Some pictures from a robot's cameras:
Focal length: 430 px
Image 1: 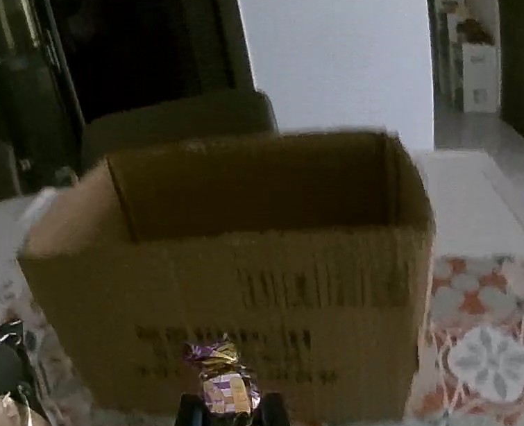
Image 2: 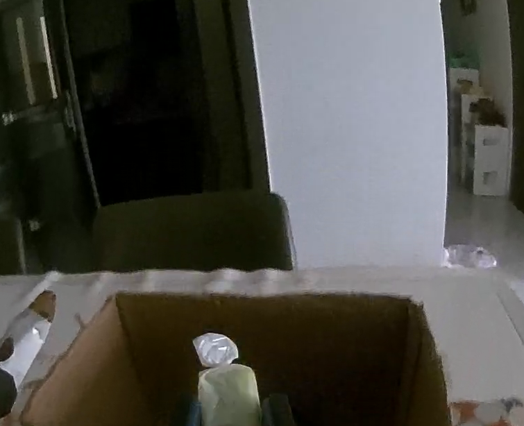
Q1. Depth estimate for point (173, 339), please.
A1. approx. 318mm

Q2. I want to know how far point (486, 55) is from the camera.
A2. approx. 3249mm

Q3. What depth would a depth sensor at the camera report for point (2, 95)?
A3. approx. 1567mm

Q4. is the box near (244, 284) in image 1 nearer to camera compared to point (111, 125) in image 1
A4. yes

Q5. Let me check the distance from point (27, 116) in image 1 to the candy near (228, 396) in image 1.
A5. approx. 1886mm

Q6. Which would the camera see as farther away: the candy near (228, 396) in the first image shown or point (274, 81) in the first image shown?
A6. point (274, 81) in the first image shown

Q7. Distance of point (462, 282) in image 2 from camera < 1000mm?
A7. yes

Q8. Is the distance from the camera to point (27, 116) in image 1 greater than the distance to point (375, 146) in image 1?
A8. yes

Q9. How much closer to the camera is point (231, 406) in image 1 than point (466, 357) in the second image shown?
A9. 314mm

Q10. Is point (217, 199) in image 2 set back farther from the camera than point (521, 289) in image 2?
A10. no

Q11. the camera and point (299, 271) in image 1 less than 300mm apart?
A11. yes

